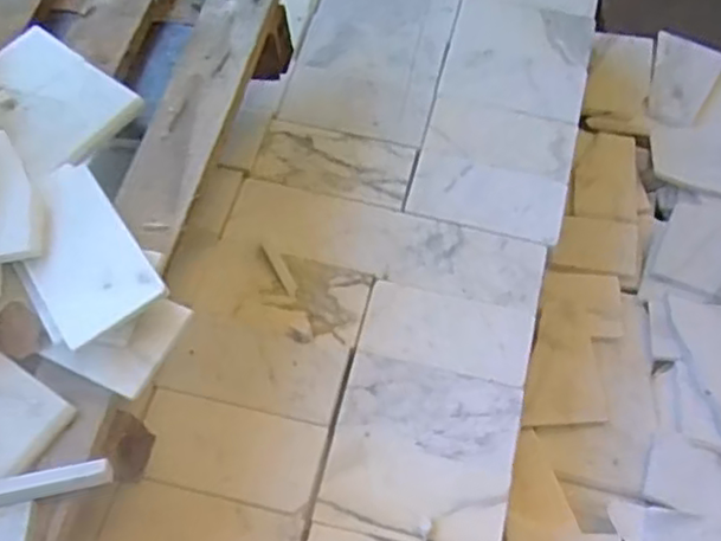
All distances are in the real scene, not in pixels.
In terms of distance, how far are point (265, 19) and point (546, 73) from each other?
32.2cm

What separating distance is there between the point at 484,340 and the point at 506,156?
0.212 m

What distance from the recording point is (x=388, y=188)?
0.762 meters

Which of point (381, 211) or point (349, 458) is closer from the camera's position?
point (349, 458)

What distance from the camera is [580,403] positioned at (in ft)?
2.516

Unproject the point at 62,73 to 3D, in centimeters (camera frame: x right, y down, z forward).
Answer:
(-24.4, -16.0, 65.6)

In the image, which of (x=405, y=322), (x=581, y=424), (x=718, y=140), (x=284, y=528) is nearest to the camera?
(x=284, y=528)

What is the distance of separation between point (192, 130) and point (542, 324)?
413 millimetres

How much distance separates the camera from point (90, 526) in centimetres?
57.9

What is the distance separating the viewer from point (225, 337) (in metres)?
0.674

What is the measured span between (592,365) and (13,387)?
1.802ft

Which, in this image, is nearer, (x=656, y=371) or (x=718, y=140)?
(x=656, y=371)

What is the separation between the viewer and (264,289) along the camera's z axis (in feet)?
2.290

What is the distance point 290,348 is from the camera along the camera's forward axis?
2.197 ft

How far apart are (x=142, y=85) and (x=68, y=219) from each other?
18.0cm

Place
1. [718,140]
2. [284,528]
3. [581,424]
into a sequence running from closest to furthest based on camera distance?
1. [284,528]
2. [581,424]
3. [718,140]

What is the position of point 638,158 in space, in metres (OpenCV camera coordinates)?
(0.352, -0.140, 0.964)

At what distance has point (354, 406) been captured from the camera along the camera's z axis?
2.109 ft

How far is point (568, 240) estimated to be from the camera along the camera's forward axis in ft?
2.873

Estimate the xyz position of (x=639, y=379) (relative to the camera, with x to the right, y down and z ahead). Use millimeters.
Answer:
(298, 116, 793)

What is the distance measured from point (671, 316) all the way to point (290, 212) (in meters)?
0.427

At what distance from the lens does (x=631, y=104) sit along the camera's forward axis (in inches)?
38.80
